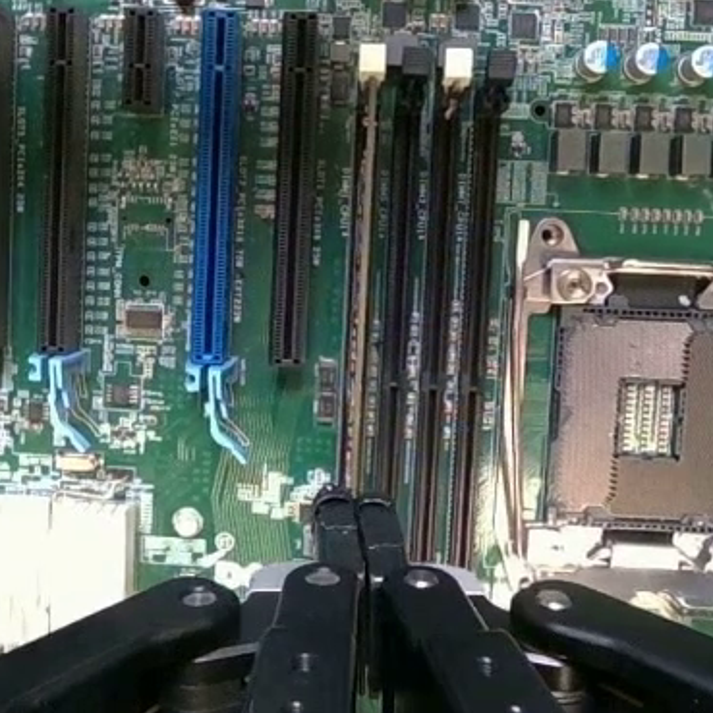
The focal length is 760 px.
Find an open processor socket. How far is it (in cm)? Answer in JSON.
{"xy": [654, 399], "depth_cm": 20.0}
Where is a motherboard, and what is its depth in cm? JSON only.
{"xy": [153, 203], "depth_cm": 20.6}
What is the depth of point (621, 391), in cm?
19.9
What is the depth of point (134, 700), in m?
0.091
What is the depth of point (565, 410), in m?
0.201
